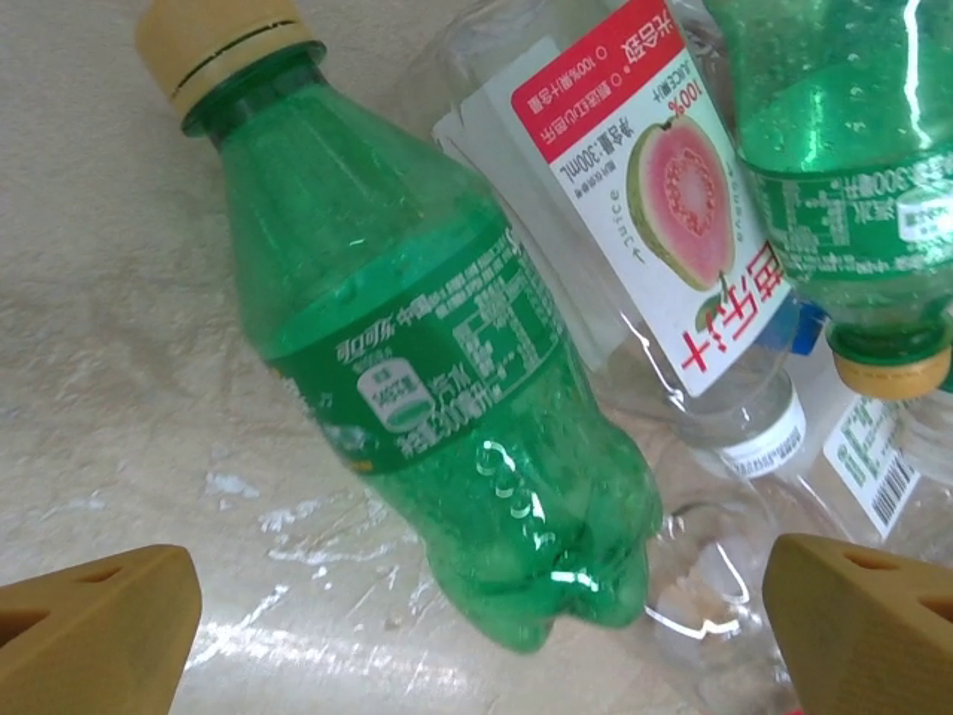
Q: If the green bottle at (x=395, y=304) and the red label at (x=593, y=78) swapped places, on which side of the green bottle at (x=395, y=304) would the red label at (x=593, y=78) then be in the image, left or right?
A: left
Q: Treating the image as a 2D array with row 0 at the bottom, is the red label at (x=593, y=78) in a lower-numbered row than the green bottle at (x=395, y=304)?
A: no
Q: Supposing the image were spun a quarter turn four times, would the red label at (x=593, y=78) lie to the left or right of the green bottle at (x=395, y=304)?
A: right
